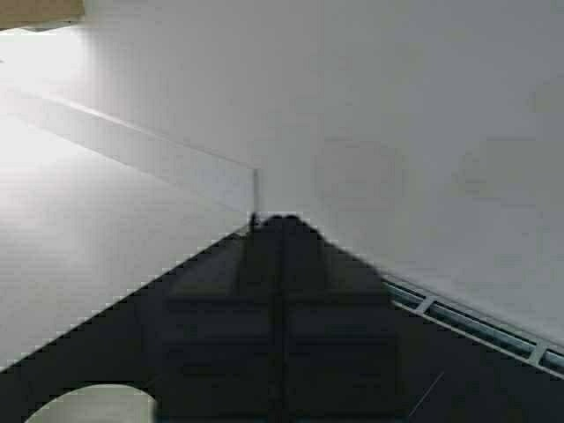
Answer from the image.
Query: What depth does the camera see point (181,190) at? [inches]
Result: It's roughly 46.7 in from the lens.
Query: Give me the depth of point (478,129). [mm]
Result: 752 mm, roughly.
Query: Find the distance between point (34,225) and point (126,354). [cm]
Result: It's about 42.5 cm.
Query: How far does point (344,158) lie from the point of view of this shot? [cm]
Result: Roughly 90.7 cm from the viewpoint.
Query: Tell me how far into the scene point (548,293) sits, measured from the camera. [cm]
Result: It's 77.7 cm away.
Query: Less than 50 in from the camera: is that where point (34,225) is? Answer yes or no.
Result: Yes
